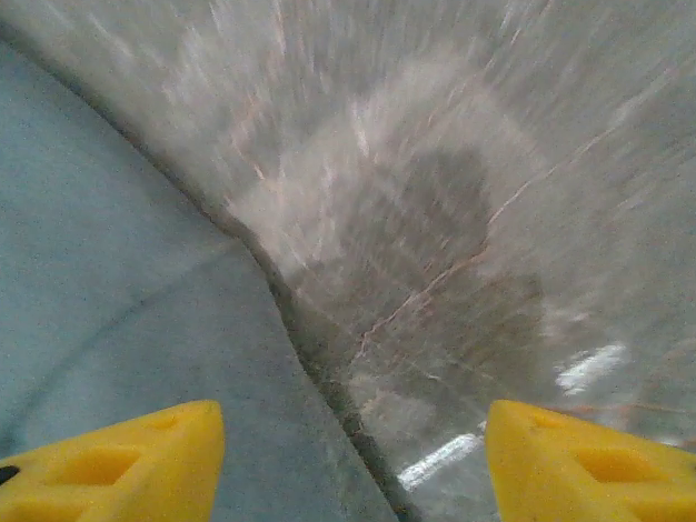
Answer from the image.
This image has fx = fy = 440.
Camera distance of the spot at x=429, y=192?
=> The range from the camera to the spot at x=429, y=192 is 11.4 centimetres.
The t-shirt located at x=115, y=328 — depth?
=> From the lens, the t-shirt located at x=115, y=328 is about 13.0 centimetres away.
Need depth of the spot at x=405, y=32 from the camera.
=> In camera coordinates, the spot at x=405, y=32 has a depth of 10.9 centimetres.
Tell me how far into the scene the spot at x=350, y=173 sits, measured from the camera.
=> The distance between the lens and the spot at x=350, y=173 is 11.7 centimetres.
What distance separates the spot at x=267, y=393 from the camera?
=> The camera sees the spot at x=267, y=393 at a depth of 12.4 centimetres.
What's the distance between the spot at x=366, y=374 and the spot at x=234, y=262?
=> From the spot at x=366, y=374 to the spot at x=234, y=262 it is 5.0 centimetres.
